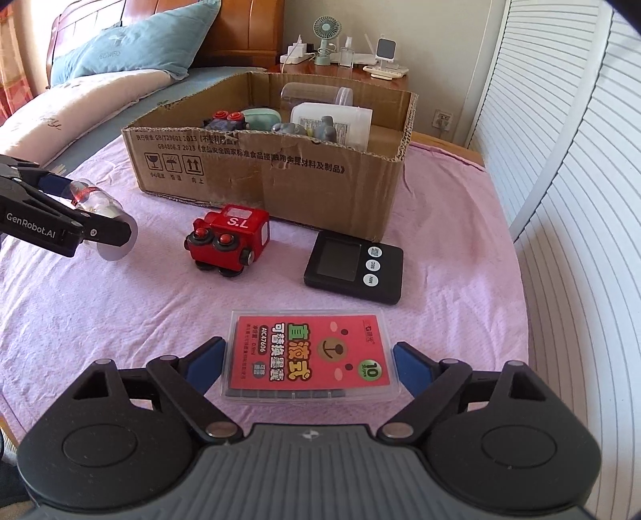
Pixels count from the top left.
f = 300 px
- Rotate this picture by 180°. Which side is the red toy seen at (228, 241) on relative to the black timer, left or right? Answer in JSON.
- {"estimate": "right"}
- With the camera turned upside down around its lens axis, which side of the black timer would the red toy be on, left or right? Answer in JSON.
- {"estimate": "right"}
